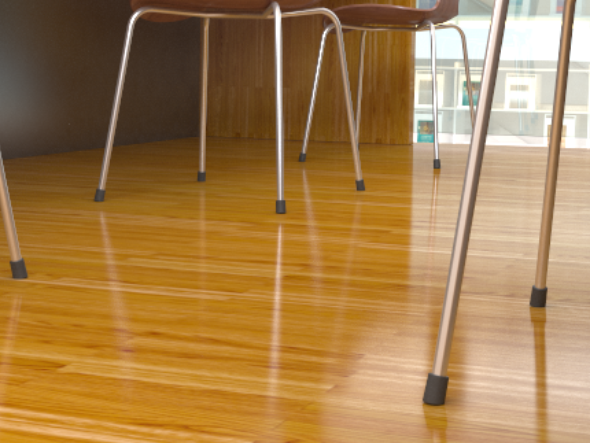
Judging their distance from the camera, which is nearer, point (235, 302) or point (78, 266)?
point (235, 302)

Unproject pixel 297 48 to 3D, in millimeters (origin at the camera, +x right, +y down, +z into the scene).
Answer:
(7, -552, 3865)

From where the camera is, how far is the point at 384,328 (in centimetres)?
122

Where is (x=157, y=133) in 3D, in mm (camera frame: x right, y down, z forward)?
(-425, -272, 3773)

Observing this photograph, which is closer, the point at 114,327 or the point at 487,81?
the point at 487,81

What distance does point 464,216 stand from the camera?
3.12 ft

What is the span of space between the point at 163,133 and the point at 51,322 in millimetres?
2612

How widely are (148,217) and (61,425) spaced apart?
114 centimetres

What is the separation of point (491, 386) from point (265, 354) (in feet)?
0.71

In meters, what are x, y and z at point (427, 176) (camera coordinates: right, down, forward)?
(0.30, -0.10, 2.79)

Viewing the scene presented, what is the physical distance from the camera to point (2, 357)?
1.10 metres

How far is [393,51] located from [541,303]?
2496 mm

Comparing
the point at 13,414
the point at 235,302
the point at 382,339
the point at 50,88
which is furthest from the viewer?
the point at 50,88

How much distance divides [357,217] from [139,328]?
2.92ft

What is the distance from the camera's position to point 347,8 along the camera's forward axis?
10.0 feet

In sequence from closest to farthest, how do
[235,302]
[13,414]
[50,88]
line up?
[13,414], [235,302], [50,88]

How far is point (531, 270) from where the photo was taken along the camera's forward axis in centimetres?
156

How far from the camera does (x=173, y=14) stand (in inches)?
94.2

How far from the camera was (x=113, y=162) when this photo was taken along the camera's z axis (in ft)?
9.94

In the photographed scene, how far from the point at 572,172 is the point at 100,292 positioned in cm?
180

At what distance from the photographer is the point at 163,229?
1.89m

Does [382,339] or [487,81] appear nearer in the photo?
[487,81]

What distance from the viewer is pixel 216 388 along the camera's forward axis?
3.27 feet
